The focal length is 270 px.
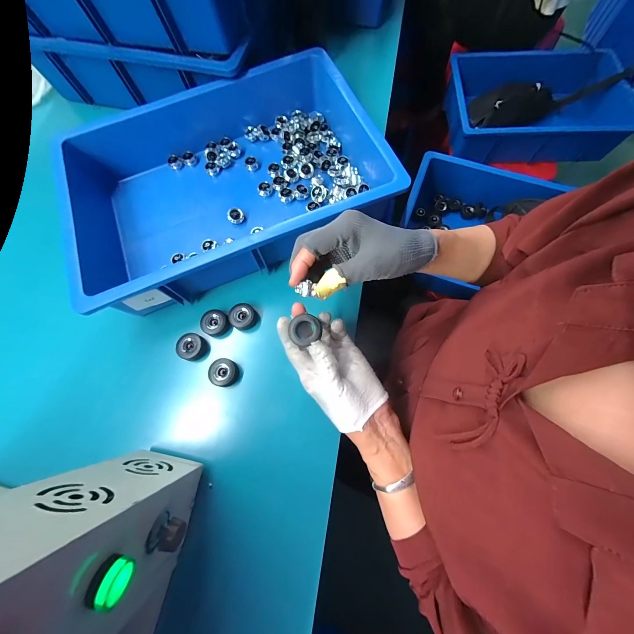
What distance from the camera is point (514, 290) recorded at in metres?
0.267

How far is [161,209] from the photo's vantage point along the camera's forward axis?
47.0 centimetres

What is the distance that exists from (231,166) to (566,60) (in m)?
0.984

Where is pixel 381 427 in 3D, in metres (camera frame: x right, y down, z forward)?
(0.075, 0.129, 0.320)

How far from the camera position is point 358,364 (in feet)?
1.114

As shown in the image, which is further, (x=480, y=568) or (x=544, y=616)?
(x=480, y=568)

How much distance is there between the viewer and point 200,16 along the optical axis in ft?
1.237

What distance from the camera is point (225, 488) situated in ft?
1.432

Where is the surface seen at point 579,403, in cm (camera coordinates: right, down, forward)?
(17.4, 5.7, 18.2)

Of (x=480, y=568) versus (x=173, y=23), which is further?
(x=173, y=23)

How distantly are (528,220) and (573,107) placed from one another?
778 millimetres

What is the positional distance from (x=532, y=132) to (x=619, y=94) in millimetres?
318

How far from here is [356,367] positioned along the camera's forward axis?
336mm

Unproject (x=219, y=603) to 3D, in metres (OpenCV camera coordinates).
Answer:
(-0.121, 0.355, 0.341)

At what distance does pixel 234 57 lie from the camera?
41.3 centimetres

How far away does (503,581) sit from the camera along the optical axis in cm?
19.7

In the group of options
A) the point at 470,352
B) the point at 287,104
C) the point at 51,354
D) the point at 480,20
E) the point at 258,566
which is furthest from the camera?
the point at 480,20

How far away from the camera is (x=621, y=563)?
12.3 centimetres

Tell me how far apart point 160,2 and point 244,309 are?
42.1 cm

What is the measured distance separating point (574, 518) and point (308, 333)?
25.4 centimetres

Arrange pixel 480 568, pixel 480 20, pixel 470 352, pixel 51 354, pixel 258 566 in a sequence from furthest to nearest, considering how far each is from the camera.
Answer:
pixel 480 20 > pixel 51 354 > pixel 258 566 > pixel 470 352 > pixel 480 568

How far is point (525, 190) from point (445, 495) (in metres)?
0.672

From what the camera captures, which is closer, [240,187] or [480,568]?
[480,568]
